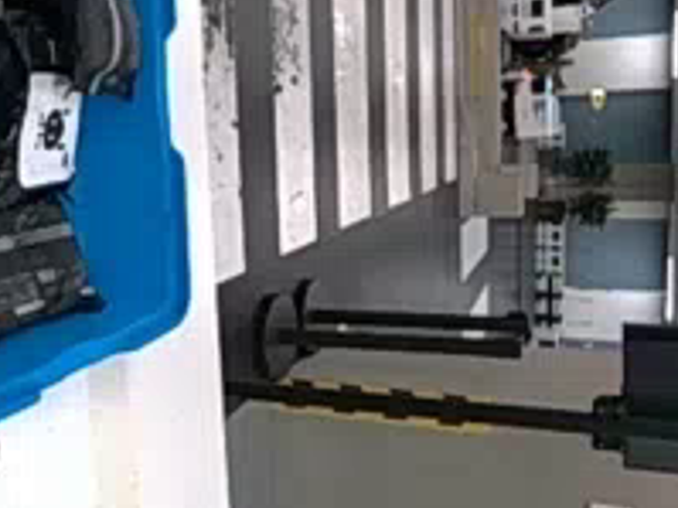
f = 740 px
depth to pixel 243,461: 255.7 centimeters
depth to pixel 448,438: 259.4 centimeters
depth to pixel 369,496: 271.7 centimeters
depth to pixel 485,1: 734.1 centimeters
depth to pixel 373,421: 267.1 centimeters
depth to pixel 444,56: 598.7 centimeters
